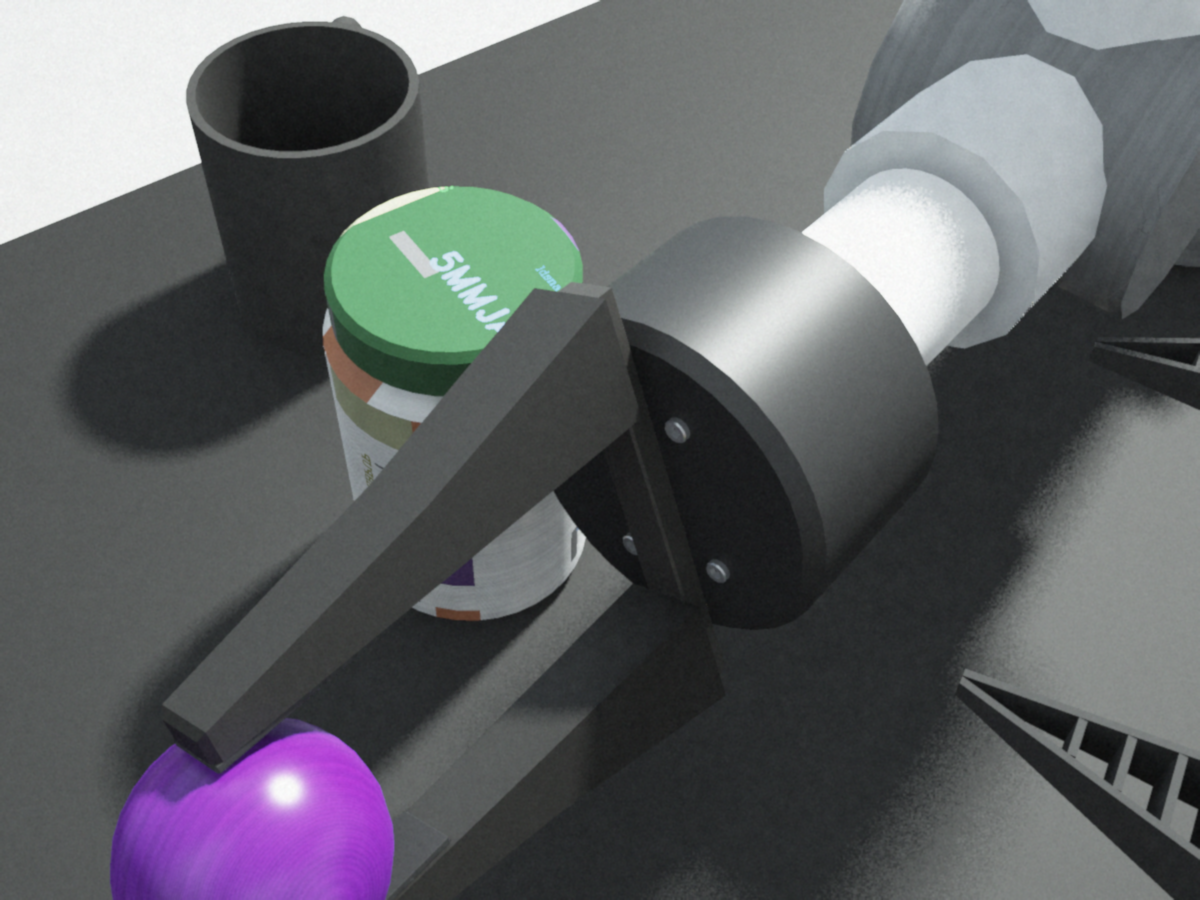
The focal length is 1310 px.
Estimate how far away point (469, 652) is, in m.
0.376
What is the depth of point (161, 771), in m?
0.196
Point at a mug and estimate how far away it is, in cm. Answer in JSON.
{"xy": [302, 190], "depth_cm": 39.3}
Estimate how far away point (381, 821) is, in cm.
20.2
